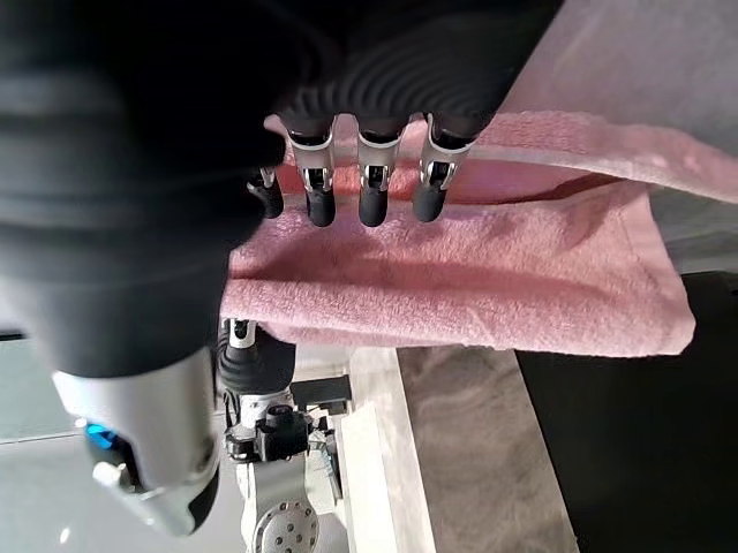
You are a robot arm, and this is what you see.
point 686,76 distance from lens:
7.9 in
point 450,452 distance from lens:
15.0 in
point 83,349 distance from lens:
2.6 in
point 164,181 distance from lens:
2.0 in
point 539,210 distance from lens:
8.4 in
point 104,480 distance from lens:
3.5 in
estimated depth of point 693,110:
8.8 in
